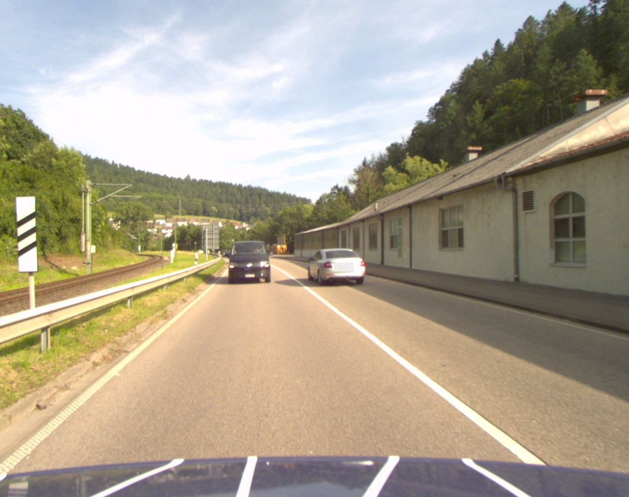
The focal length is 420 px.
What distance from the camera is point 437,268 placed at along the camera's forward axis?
2226 centimetres

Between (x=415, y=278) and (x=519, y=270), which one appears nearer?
(x=519, y=270)

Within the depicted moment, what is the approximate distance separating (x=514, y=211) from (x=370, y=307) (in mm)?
7764

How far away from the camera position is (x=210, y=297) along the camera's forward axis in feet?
46.1

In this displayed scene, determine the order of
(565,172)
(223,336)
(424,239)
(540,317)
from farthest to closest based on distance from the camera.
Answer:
1. (424,239)
2. (565,172)
3. (540,317)
4. (223,336)

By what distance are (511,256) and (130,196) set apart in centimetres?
2936

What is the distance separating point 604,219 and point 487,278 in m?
5.73

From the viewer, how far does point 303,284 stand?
17.9 m

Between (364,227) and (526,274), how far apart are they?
69.3 feet

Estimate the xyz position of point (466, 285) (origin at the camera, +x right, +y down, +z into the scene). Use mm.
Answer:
(5012, 1268, 15384)

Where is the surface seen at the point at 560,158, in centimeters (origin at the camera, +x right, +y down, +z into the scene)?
(698, -263, 1347)

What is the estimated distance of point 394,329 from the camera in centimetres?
832

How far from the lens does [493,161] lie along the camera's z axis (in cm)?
2192

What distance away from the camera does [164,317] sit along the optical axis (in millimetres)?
9569

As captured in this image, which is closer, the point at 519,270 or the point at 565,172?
the point at 565,172

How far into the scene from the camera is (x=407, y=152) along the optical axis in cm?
7530

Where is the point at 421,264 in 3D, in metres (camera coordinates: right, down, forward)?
(5.61, 0.90, 24.31)

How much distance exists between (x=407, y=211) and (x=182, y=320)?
1915cm

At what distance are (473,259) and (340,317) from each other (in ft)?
34.9

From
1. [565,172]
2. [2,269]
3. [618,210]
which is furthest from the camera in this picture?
[2,269]

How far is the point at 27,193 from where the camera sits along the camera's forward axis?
3527 centimetres

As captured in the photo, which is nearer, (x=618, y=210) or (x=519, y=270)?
(x=618, y=210)

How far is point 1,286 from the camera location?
2167cm
